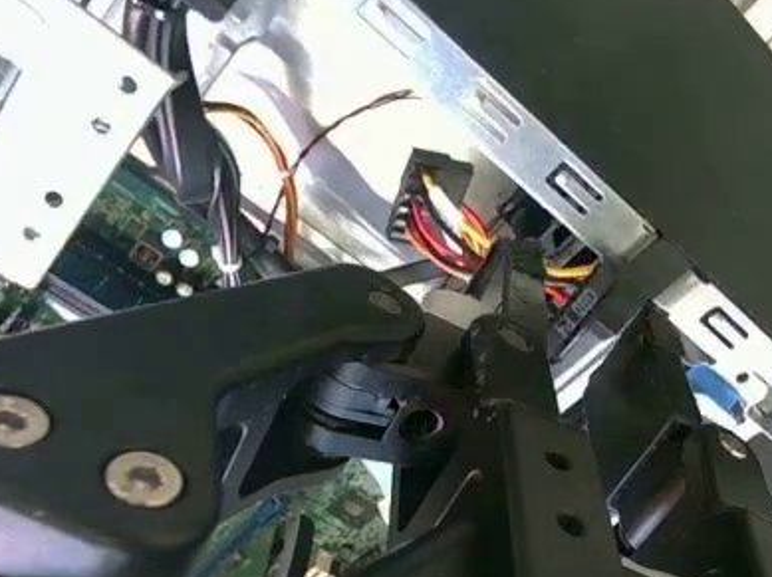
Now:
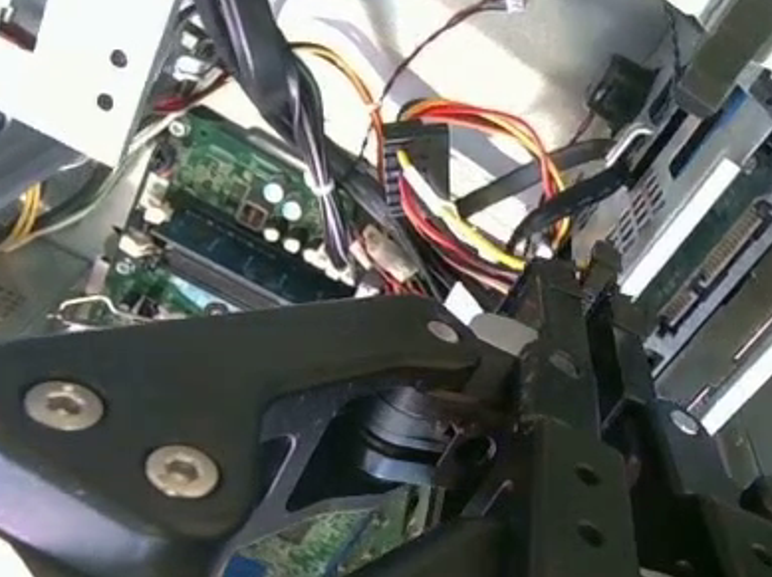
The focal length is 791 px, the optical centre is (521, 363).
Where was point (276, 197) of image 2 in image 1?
[174, 243]
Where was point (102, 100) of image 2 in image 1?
[28, 231]
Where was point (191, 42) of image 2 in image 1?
hidden
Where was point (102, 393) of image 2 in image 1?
on the gripper
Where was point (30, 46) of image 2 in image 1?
out of view
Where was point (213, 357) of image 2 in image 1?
on the gripper
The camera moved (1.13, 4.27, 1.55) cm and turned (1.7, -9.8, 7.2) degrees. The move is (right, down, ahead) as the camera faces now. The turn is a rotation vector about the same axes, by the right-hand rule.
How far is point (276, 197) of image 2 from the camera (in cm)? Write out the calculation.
In image 1: (174, 243)
Lens distortion: small
Without the rotation = (174, 243) rotated by (-1.7, 9.8, -7.2) degrees = (316, 307)
Parallax in y = 307 - 197 = 110 px
Pixels from centre = 307 - 363 = -56 px
Depth = (focal length * move down - pixels from centre * move ahead) / parallax = (791 * 4.27 - (-56) * 1.55) / 110 = (3377.57 - (-86.8)) / 110 = 3464.37 / 110 = 31.5 cm
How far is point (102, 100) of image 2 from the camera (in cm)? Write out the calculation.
In image 1: (28, 231)
Lens distortion: small
Without the rotation = (28, 231) rotated by (-1.7, 9.8, -7.2) degrees = (190, 314)
Parallax in y = 314 - 100 = 214 px
Pixels from centre = 314 - 363 = -49 px
Depth = (focal length * move down - pixels from centre * move ahead) / parallax = (791 * 4.27 - (-49) * 1.55) / 214 = (3377.57 - (-75.95)) / 214 = 3453.52 / 214 = 16.1 cm
